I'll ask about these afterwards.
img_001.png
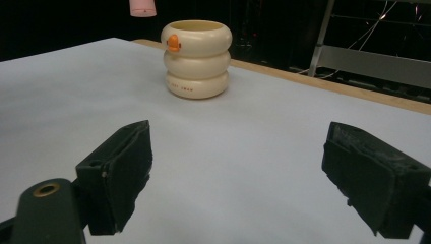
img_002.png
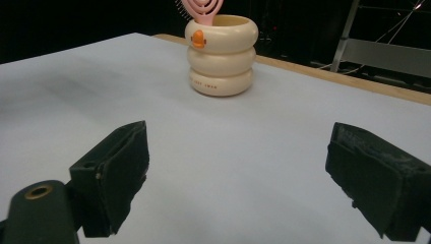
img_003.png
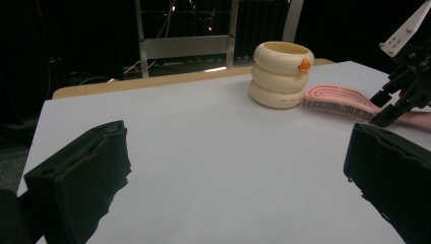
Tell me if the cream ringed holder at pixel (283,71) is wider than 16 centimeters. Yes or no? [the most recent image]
no
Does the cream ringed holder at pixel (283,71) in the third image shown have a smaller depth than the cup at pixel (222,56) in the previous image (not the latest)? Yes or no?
no
